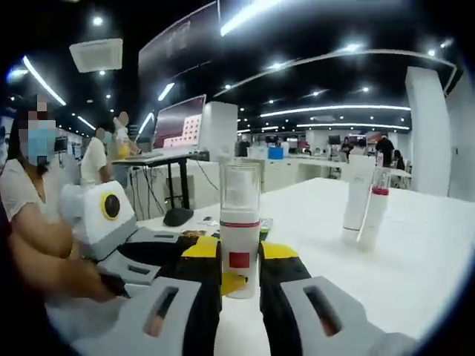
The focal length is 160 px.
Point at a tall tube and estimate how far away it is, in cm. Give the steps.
Pixel: (240, 182)
Endpoints: (220, 231), (259, 231)
Span in pixels = 259 - 220 = 39 px
Actual span ≈ 2.7 cm
Distance = focal length × actual span / span in pixels = 160 × 2.7 / 39 = 11.1 cm
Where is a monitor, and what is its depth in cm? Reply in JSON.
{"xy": [179, 122], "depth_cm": 64.9}
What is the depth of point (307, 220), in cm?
41.5
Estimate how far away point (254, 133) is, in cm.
524.5
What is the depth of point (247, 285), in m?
0.104
